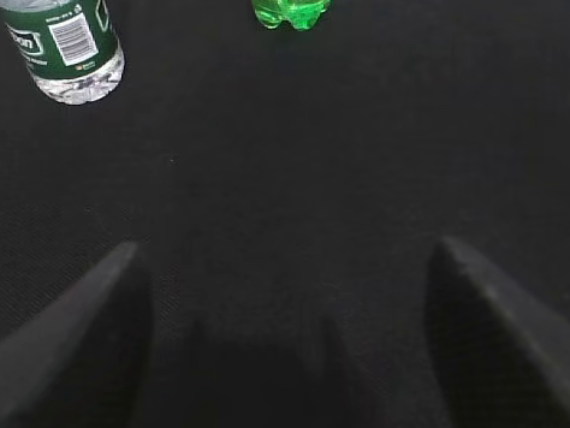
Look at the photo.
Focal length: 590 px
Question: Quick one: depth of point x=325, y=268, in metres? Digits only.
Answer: 0.298

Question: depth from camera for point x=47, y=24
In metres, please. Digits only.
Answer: 0.301

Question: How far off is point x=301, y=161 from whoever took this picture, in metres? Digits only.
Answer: 0.334

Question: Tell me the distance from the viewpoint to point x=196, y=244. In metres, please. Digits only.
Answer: 0.306

